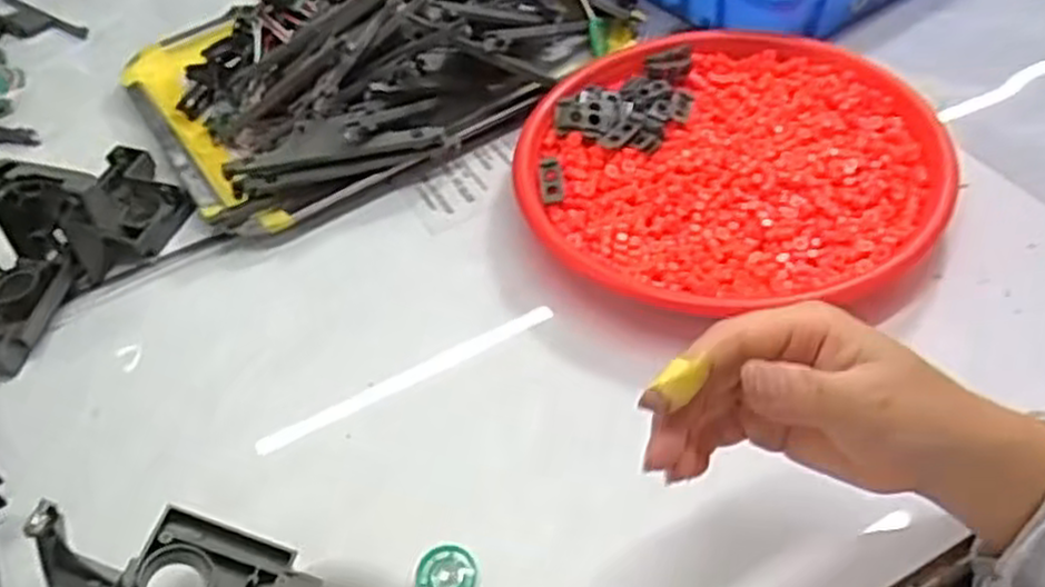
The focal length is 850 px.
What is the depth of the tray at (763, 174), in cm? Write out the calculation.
Edge pixels: (512, 174), (960, 174)
Real size ~ 28.2 cm
Size in pixels = 960 - 512 = 448 px
Depth = focal length * real size / size in pixels = 850 * 28.2 / 448 = 53.5 cm
